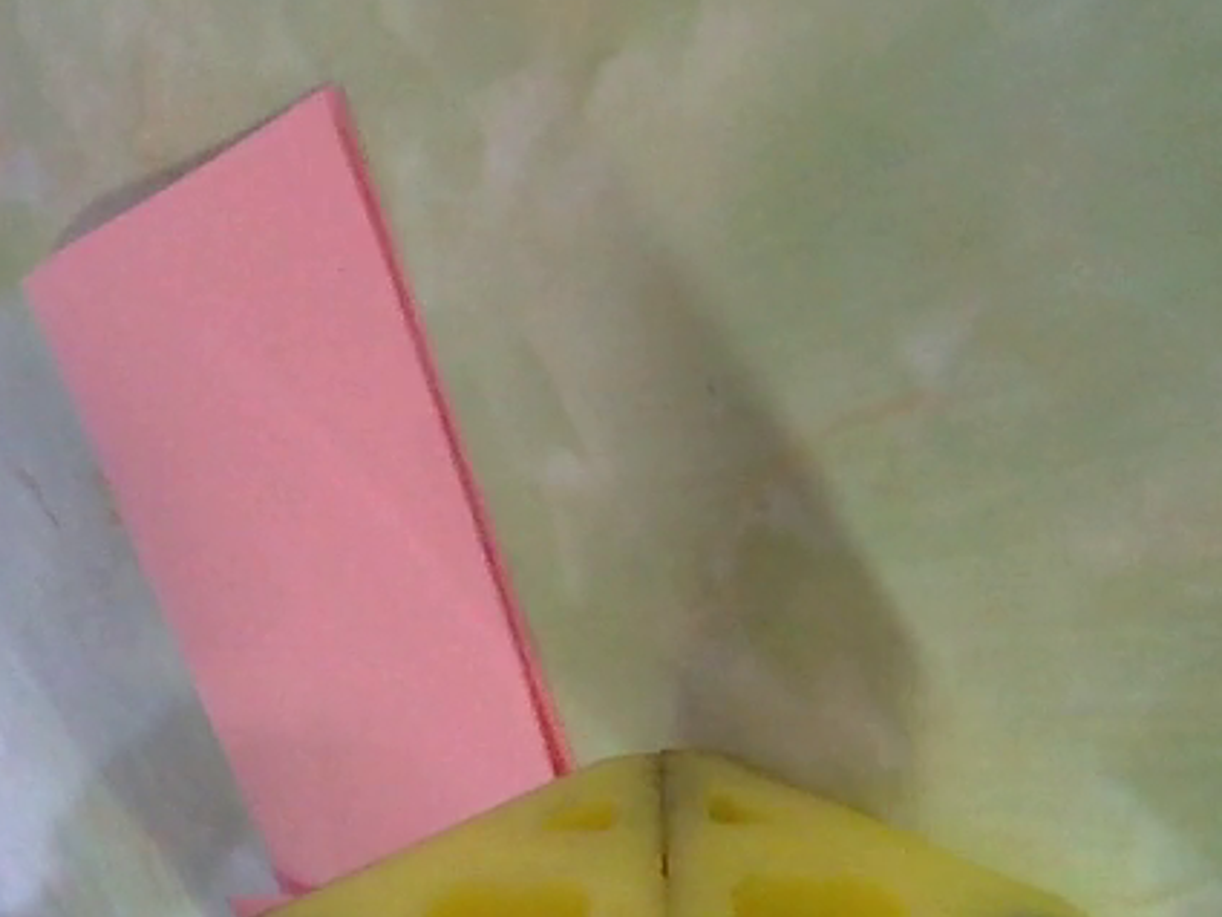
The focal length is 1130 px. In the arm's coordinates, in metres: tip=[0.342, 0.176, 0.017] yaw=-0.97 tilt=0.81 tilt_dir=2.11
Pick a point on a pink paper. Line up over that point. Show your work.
Pink paper: at (234, 333)
Where the gripper would land: (698, 785)
Gap right in the image ≈ -0.073 m
Gap up in the image ≈ 0.025 m
Image right, in the arm's axes = (cos(yaw), sin(yaw)) = (cos(-0.97), sin(-0.97)) = (0.565, -0.825)
Image up, in the arm's axes = (-sin(yaw), cos(yaw)) = (0.825, 0.565)
Move = gap right × image right + gap up × image up = -0.073 × (0.565, -0.825) + 0.025 × (0.825, 0.565) = (-0.021, 0.074) m
New position = tip + move = (0.342, 0.176) + (-0.021, 0.074) = (0.321, 0.250) m
Distance to move = √((-0.021)² + 0.074²) = 0.077 m
Lined up before moving (within 0.02 m)? 0.077 ≥ 0.02, so no
